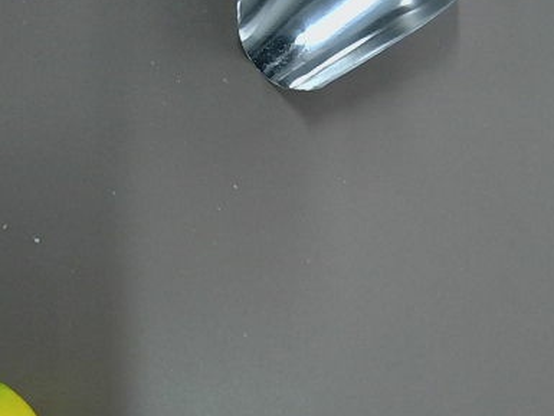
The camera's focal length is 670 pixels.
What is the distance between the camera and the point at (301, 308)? I'd say 15.5 in.
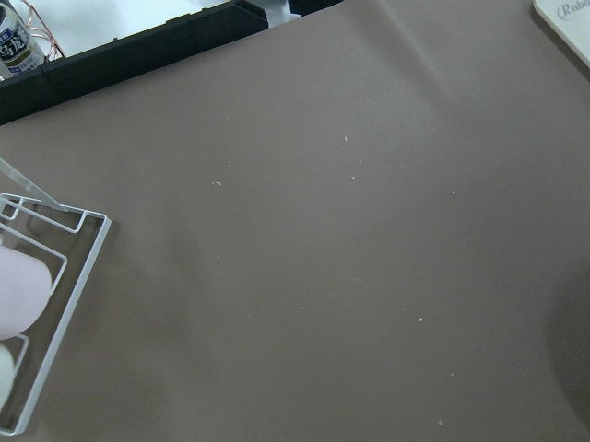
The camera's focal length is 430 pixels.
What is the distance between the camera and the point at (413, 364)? I'd say 16.9 in.
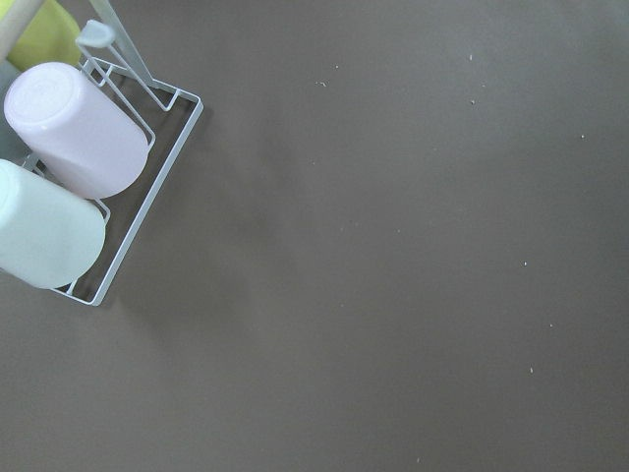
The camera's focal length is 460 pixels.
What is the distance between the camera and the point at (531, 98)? I'd say 19.0 in.
